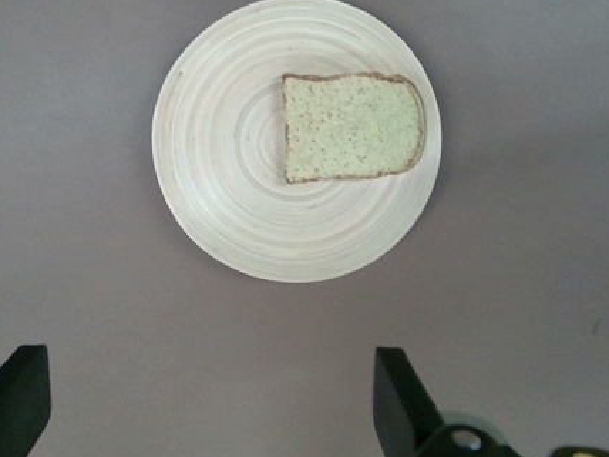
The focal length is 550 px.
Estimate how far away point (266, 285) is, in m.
0.645
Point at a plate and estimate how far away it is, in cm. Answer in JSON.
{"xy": [214, 165], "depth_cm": 60.1}
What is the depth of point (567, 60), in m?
0.585
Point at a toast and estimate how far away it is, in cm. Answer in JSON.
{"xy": [352, 128], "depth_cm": 56.8}
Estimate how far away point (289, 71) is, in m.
0.580
